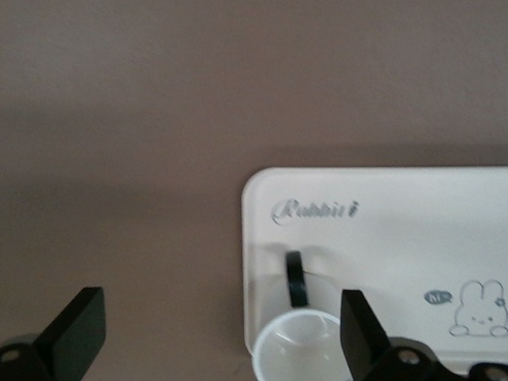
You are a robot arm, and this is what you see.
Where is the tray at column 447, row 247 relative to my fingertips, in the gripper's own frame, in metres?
0.213 meters right, 0.050 meters down, 0.238 meters forward
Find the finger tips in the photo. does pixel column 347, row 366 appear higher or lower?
lower
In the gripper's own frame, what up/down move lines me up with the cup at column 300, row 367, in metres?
0.159 meters down
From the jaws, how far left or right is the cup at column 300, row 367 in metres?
0.061 meters right
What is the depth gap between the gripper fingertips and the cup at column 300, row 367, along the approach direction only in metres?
0.209 meters
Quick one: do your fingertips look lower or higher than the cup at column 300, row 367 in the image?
higher
